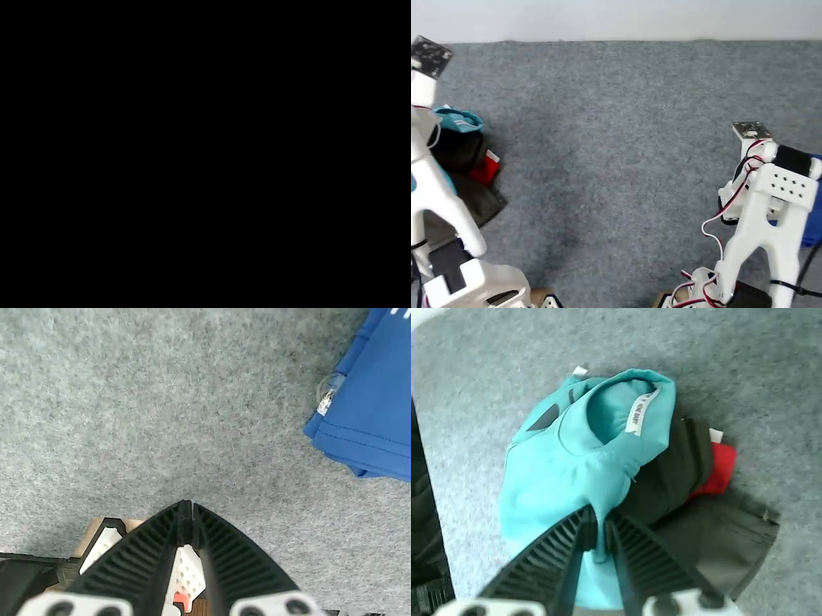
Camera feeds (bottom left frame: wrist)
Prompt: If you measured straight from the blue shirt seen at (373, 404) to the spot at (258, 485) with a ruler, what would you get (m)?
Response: Around 0.092 metres, point to point.

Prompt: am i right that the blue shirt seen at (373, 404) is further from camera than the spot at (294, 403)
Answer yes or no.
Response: No

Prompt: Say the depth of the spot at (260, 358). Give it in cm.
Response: About 17.0 centimetres from the camera.

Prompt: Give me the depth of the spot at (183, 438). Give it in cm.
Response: 19.9 centimetres.

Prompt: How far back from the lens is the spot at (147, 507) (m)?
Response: That's 0.231 metres.

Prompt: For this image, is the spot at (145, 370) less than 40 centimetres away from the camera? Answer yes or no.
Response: Yes

